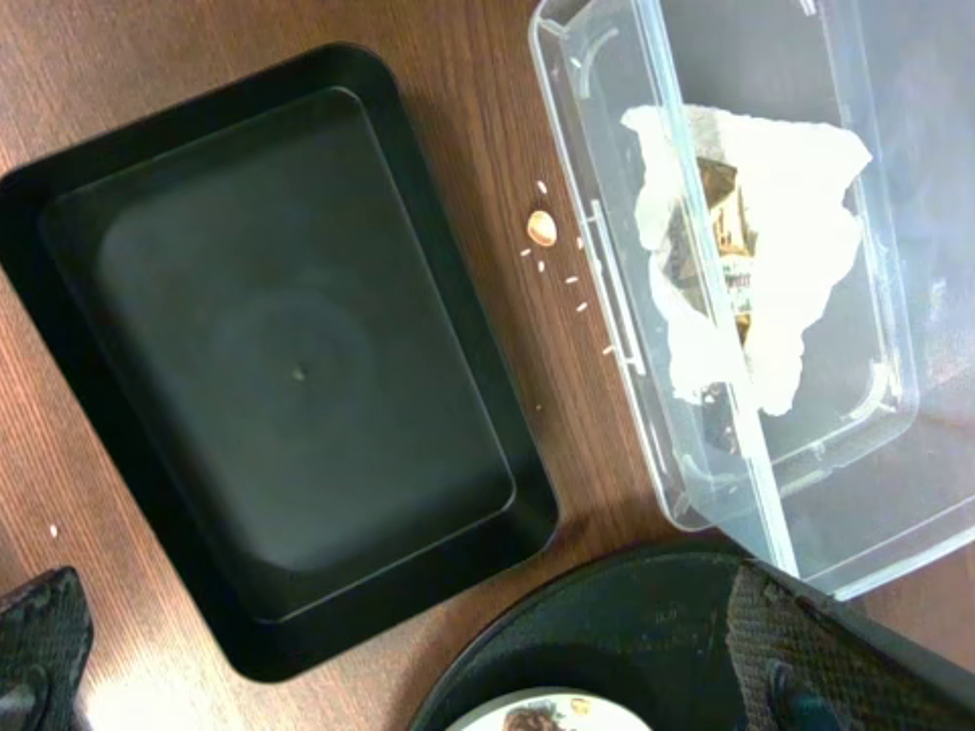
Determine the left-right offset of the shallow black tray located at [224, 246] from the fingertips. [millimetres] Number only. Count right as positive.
-95
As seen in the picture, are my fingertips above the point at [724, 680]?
yes
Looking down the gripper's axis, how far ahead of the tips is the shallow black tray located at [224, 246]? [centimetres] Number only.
25.1
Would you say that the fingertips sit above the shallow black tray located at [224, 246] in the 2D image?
no
